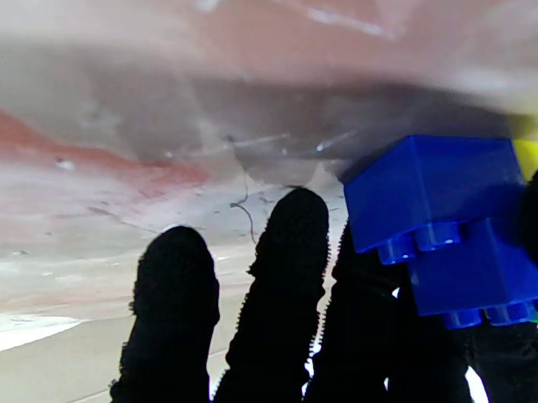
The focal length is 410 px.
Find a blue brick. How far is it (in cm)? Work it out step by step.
Location: (434, 184)
Edges: (412, 135), (480, 322)
Size in pixels = sqrt((480 - 412)^2 + (322 - 135)^2) = 199 px
Actual size: about 4.3 cm
Depth = focal length * actual size / size in pixels = 410 * 4.3 / 199 = 8.9 cm
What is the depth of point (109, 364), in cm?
36.4
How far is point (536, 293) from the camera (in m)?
0.08
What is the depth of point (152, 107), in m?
0.06
